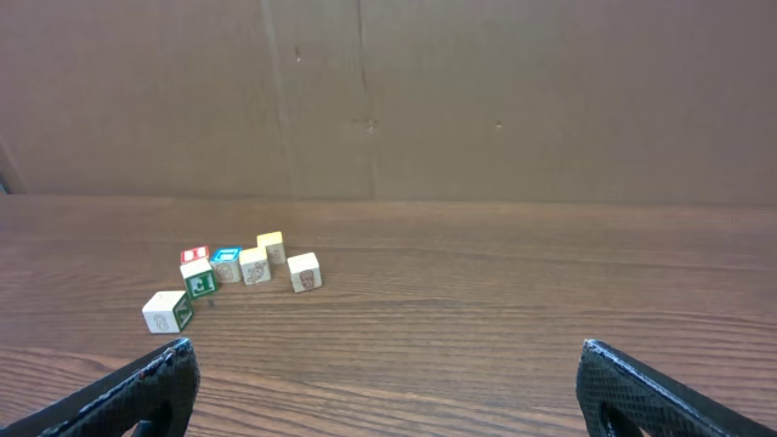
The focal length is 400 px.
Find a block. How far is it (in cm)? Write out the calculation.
Location: (168, 313)
Opposite edges: (167, 291), (167, 333)
Span in the image = 333 - 291 = 42 px
Actual span ≈ 4.0 cm
Depth = focal length · actual span / span in the image = 400 · 4.0 / 42 = 38.1 cm
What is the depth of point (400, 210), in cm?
61.4
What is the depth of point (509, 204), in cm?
60.5
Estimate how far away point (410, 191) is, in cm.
64.1
